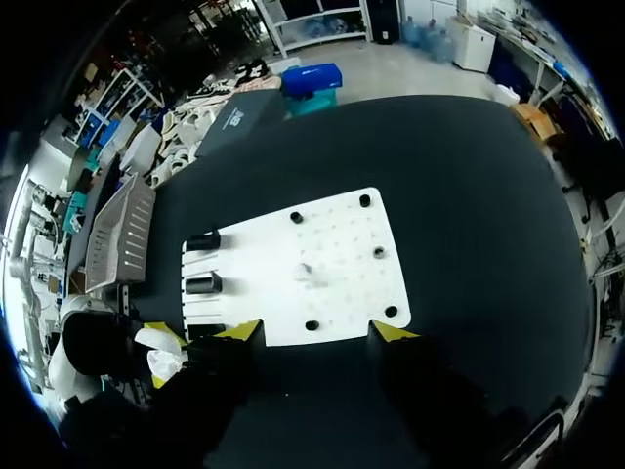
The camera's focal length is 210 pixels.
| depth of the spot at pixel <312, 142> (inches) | 11.0 |
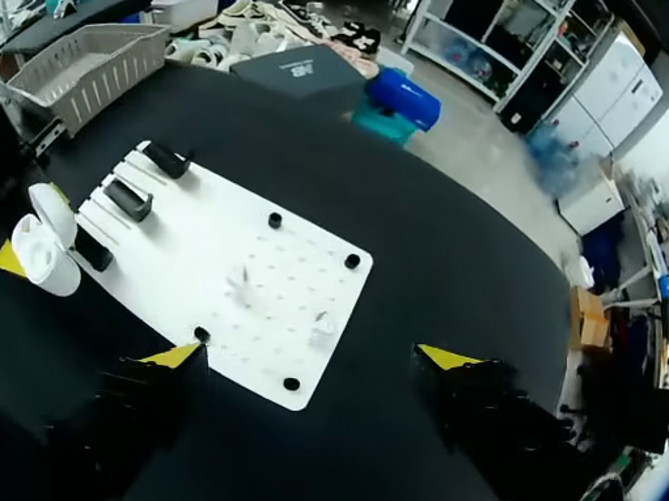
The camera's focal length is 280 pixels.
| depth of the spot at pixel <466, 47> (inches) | 79.7 |
